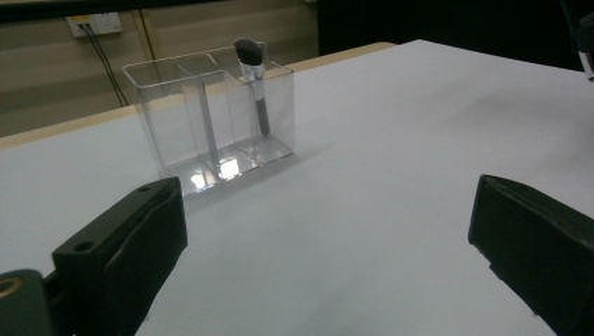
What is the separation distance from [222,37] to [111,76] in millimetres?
548

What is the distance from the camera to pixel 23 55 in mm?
1053

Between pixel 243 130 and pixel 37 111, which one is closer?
pixel 243 130

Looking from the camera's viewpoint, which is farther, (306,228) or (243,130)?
(243,130)

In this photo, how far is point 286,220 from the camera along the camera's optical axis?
0.239 metres

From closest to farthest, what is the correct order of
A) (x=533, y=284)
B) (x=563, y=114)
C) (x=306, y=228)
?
(x=533, y=284) → (x=306, y=228) → (x=563, y=114)

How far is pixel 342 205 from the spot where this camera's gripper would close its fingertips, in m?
0.143

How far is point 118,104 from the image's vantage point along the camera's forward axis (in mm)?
1319

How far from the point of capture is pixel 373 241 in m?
0.220

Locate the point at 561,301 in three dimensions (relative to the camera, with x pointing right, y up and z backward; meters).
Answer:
(0.056, -0.029, -0.065)

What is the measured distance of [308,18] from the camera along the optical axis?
1.821 metres

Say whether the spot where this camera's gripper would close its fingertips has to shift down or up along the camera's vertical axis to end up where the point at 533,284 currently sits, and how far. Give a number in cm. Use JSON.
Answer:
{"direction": "down", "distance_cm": 2.0}

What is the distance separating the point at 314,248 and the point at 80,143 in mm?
297

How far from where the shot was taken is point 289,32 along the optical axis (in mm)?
1773

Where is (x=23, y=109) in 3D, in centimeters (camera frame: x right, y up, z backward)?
(-101.0, 21.5, -111.1)

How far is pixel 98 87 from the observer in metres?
1.243

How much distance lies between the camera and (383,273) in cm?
19.8

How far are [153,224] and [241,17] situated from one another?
1.679m

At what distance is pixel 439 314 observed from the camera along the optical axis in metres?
0.175

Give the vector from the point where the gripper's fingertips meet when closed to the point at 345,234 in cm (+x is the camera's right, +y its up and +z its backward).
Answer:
(2.6, -4.2, -11.2)

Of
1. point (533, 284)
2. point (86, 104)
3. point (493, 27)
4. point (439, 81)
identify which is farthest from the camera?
point (86, 104)

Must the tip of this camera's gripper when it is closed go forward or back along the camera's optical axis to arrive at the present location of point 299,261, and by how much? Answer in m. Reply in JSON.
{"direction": "forward", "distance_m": 0.093}

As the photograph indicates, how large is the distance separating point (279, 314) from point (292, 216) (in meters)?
0.080

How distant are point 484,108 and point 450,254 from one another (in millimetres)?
269

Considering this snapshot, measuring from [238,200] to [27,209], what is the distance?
17.7 centimetres

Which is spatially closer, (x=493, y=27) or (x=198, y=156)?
(x=198, y=156)

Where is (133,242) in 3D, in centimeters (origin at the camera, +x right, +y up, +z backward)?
(-3.5, -1.6, -6.5)
